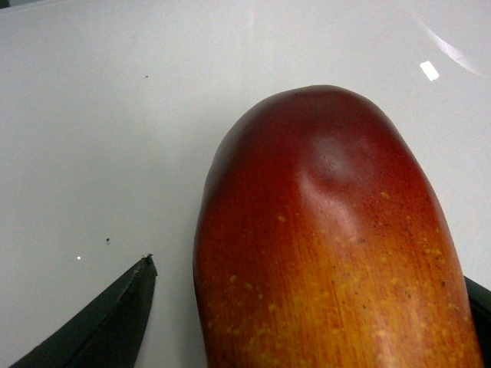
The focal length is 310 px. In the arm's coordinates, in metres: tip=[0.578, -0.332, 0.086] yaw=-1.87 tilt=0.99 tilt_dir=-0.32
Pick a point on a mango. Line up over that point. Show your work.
Mango: at (330, 253)
Going straight down, the gripper lands at: (279, 259)
Error right in the image ≈ 0.006 m
Error up in the image ≈ -0.009 m
Image right, in the arm's axes = (cos(yaw), sin(yaw)) = (cos(-1.87), sin(-1.87)) = (-0.295, -0.956)
Image up, in the arm's axes = (-sin(yaw), cos(yaw)) = (0.956, -0.295)
Move = error right × image right + error up × image up = 0.006 × (-0.295, -0.956) + (-0.009) × (0.956, -0.295) = (-0.010, -0.003) m
Target = tip + move = (0.578, -0.332) + (-0.010, -0.003) = (0.568, -0.335) m
Length of the move = √((-0.010)² + (-0.003)²) = 0.010 m
Lined up before the move (within 0.02 m)? 0.010 < 0.02, so yes
